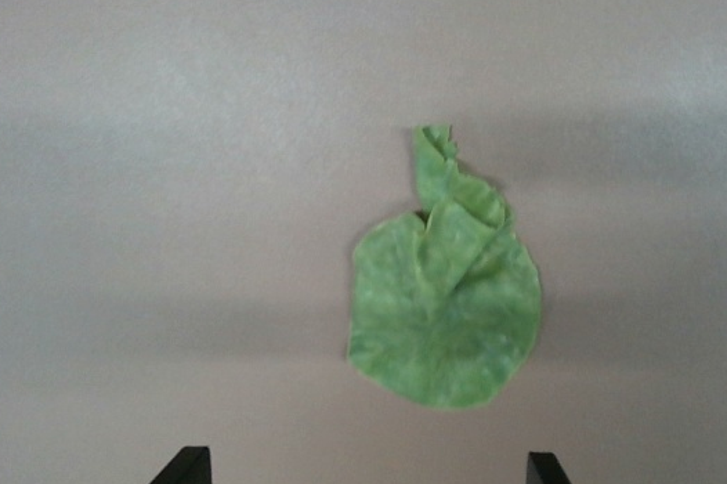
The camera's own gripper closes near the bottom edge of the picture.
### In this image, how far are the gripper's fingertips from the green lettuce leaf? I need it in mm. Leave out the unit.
126

